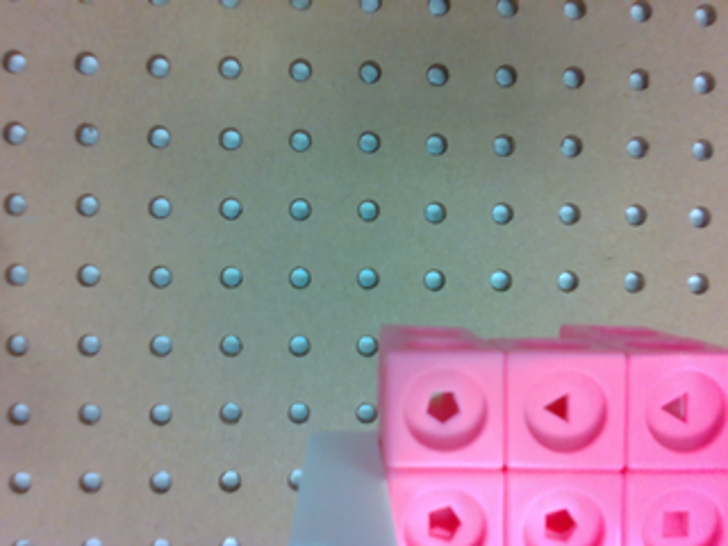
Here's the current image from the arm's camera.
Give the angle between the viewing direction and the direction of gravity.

about 4 deg

